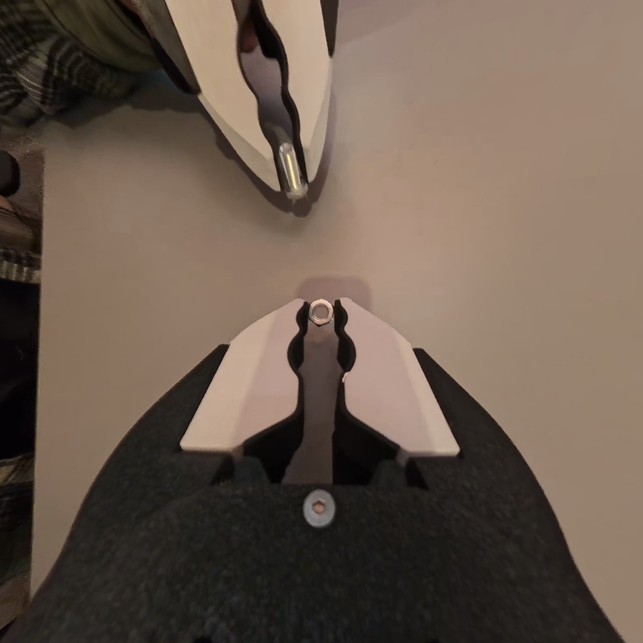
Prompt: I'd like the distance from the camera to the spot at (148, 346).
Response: 7.9 inches

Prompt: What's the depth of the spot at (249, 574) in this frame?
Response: 1.6 inches

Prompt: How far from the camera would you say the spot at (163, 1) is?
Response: 4.4 inches

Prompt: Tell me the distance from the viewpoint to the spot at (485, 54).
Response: 8.0 inches

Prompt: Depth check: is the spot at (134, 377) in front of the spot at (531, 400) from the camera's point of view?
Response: No

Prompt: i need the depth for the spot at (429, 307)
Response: 6.9 inches

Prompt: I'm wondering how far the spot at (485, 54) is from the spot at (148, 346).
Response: 13.2 inches

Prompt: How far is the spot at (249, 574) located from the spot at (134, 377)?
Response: 7.9 inches

